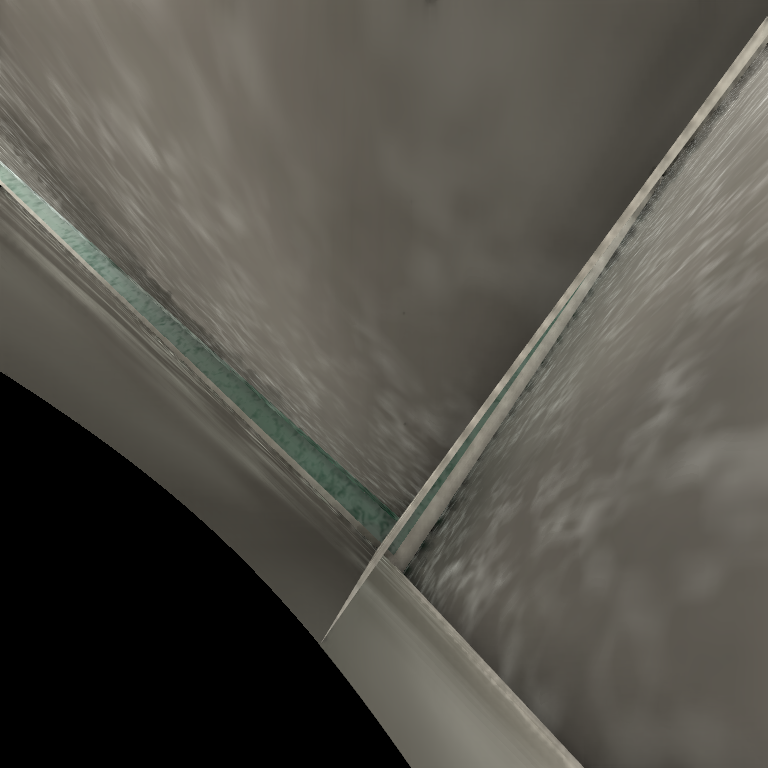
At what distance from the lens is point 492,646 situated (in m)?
0.20

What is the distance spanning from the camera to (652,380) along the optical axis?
0.24 meters

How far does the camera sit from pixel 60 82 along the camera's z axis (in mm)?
255

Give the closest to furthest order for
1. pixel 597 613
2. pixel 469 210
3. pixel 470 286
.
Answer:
pixel 469 210 < pixel 470 286 < pixel 597 613

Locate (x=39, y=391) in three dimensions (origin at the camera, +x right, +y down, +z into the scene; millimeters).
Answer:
(-16, 0, 13)

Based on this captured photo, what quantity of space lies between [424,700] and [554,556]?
0.24 meters

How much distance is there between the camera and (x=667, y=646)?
0.10 meters

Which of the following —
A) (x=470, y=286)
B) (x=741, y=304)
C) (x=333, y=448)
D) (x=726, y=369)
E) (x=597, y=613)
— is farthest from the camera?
(x=333, y=448)

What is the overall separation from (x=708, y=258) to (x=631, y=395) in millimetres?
198

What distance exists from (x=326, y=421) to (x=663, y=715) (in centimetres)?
48.6

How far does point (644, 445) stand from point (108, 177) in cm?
64.4

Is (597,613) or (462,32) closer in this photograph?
(462,32)

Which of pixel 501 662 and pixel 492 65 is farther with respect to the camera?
pixel 501 662

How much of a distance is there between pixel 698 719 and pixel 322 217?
0.760ft

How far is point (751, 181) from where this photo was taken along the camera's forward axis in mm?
341

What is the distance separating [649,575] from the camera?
4.97 inches

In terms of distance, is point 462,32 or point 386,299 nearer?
point 462,32

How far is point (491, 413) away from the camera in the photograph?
1132mm

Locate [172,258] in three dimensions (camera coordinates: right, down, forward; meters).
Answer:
(-0.335, -0.199, 0.447)

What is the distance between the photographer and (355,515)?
0.94 metres

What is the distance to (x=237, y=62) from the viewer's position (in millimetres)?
116

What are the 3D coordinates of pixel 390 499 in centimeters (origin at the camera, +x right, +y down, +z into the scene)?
(1.6, 27.8, 67.9)

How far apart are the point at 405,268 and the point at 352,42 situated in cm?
7.1
